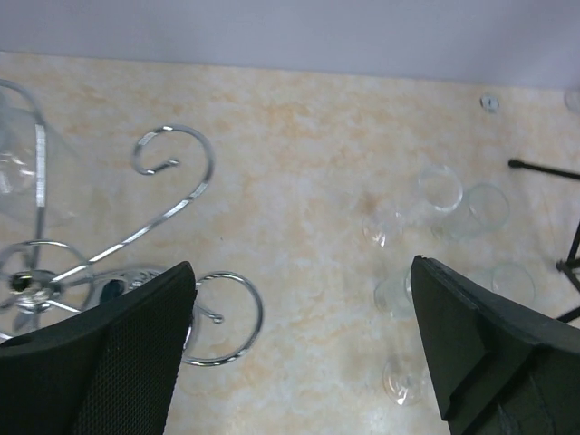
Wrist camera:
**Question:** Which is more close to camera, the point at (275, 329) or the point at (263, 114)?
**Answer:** point at (275, 329)

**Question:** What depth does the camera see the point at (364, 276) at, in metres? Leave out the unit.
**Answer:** 0.593

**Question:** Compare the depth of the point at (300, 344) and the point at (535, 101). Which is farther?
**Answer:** point at (535, 101)

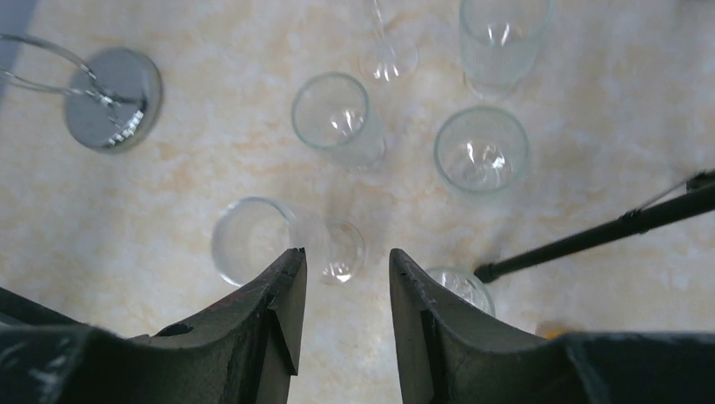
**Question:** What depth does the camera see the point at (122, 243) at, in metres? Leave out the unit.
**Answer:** 0.476

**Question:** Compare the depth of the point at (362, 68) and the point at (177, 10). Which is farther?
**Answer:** point at (177, 10)

